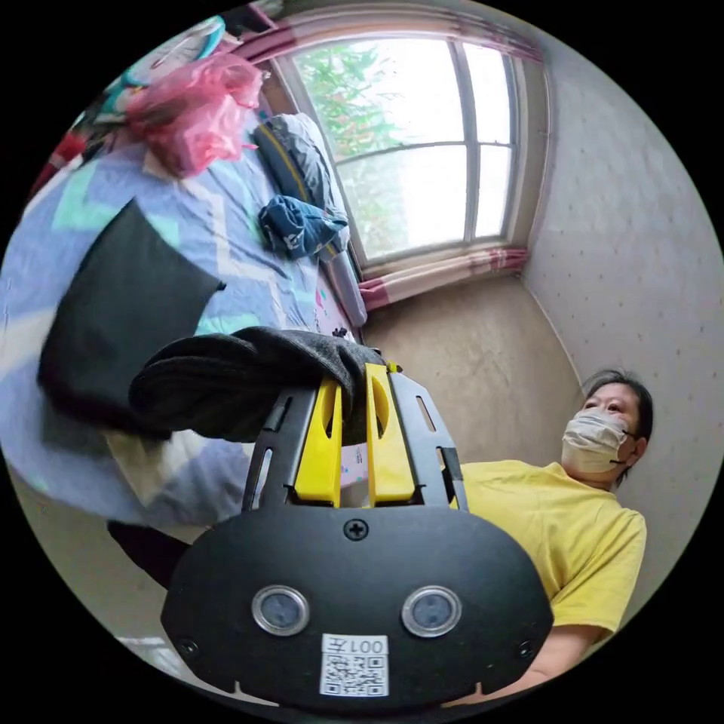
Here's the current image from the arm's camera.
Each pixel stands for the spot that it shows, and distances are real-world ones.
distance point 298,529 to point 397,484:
0.036 m.
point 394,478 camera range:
0.068 m.
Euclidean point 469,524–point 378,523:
0.026 m.
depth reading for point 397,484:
0.066 m.
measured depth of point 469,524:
0.047 m.
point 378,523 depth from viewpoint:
0.048 m.
